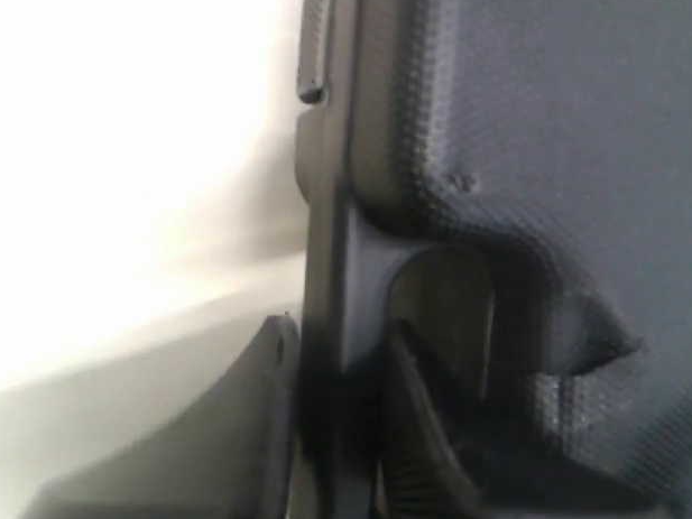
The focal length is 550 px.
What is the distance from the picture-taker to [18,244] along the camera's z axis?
149 mm

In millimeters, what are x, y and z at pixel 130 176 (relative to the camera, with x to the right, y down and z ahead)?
(-61, -23, 156)

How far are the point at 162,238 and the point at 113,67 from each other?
4.9 centimetres

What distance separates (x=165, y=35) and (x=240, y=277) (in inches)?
2.88

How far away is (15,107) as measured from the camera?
0.146 m

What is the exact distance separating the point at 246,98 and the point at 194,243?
46 millimetres

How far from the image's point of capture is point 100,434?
159mm

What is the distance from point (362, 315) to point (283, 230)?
0.077 m

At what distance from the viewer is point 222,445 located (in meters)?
0.068

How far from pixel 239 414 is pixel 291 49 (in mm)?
124

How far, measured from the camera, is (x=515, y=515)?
5.1 cm

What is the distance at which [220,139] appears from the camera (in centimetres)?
16.3

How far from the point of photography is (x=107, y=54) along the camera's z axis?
0.152m

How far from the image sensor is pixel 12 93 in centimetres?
14.6

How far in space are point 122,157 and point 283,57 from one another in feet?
0.183

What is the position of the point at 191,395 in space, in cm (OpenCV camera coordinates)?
(-4.5, 4.0, 16.5)

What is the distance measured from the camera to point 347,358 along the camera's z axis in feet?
0.323

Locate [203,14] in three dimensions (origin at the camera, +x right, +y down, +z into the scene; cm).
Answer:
(-4.1, -7.1, 15.9)
